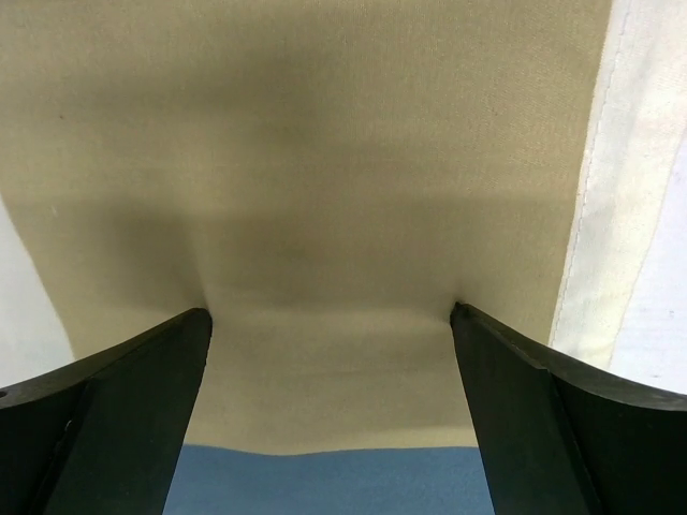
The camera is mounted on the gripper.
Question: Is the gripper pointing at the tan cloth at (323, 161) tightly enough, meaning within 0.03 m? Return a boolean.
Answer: False

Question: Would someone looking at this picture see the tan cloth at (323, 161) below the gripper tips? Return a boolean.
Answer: False.

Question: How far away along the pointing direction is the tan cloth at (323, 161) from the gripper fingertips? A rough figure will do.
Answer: 0.03 m.

